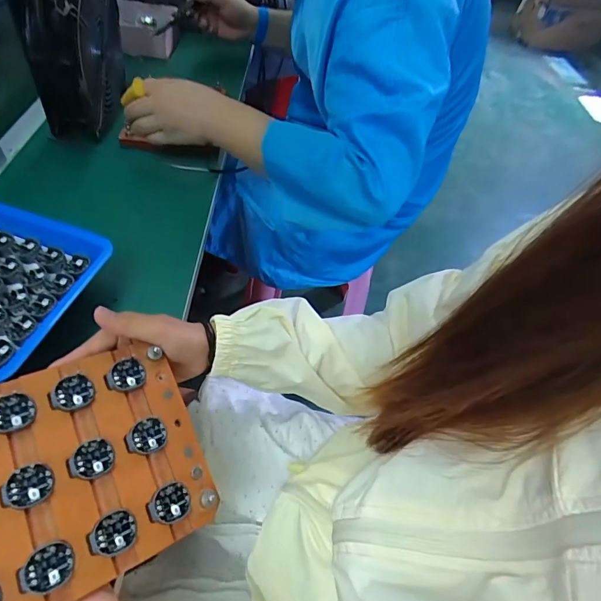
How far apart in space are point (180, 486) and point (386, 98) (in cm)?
42.4

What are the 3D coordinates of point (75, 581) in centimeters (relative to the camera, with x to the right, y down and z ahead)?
(-14.2, 17.6, 24.2)

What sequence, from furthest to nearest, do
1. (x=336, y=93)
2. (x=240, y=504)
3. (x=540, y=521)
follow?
(x=336, y=93) > (x=240, y=504) > (x=540, y=521)

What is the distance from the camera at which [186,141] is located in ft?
1.68

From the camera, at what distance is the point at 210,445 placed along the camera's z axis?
41.9cm

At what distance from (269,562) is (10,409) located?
0.828ft

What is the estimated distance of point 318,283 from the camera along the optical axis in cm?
83.2

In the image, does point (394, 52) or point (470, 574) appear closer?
point (470, 574)

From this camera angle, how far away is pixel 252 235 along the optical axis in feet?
2.36

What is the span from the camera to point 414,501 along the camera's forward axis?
0.23 metres

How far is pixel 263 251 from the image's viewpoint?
0.76 m

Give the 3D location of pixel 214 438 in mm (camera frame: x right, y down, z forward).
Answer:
(-94, 148, 423)

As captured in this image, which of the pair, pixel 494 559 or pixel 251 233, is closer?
pixel 494 559

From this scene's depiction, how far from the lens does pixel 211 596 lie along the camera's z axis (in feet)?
1.25

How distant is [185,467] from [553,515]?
0.23 m

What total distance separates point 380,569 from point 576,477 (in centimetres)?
10.9

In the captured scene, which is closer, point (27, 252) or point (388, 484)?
point (388, 484)

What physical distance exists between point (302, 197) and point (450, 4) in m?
0.25

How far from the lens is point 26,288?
0.36m

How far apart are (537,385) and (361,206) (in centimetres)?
33.0

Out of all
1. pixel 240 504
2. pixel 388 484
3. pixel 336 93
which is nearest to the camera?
pixel 388 484

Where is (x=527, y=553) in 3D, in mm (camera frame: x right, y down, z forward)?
(103, 115, 197)

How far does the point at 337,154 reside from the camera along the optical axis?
449mm
